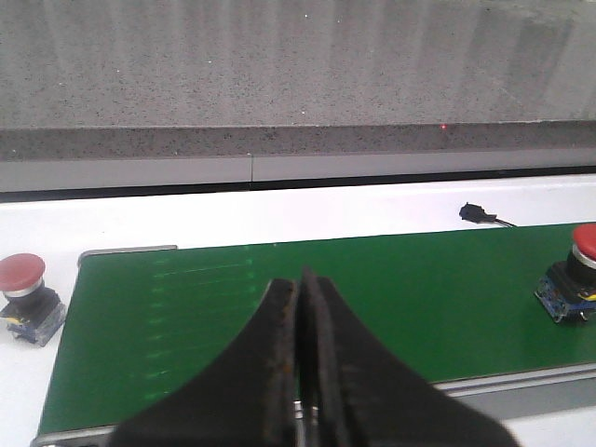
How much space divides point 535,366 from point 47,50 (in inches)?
26.97

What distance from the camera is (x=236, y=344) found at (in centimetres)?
8.1

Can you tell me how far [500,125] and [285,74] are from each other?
0.964ft

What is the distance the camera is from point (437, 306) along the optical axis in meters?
0.368

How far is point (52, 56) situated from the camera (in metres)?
0.625

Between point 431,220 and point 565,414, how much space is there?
248 mm

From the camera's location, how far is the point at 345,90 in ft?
2.021

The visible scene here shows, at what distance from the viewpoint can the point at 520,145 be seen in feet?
2.007

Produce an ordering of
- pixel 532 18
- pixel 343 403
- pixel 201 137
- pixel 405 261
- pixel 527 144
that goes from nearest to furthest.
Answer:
pixel 343 403 < pixel 405 261 < pixel 201 137 < pixel 527 144 < pixel 532 18

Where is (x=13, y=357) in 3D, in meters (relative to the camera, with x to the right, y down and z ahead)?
(-0.236, 0.127, 0.380)

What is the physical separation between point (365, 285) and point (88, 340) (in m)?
0.213

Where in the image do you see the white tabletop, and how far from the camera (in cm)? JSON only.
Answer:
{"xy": [280, 209], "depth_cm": 55.8}

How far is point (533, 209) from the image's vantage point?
594 mm

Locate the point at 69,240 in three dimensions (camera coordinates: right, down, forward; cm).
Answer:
(-24.4, 4.0, 48.9)

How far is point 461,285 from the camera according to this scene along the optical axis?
38.8 centimetres

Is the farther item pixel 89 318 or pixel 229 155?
pixel 229 155

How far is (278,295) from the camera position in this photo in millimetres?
104

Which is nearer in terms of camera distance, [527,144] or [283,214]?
[283,214]
